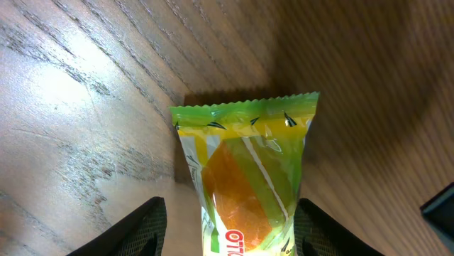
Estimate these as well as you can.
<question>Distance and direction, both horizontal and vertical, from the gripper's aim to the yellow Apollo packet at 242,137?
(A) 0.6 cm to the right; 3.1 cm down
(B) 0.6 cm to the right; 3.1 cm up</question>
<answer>(B)</answer>
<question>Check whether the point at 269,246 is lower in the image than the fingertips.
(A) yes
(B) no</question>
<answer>(A)</answer>
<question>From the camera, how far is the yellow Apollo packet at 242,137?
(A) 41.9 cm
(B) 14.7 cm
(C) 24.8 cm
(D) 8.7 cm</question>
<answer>(D)</answer>
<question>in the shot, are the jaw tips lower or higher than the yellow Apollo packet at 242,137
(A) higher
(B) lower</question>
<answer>(B)</answer>
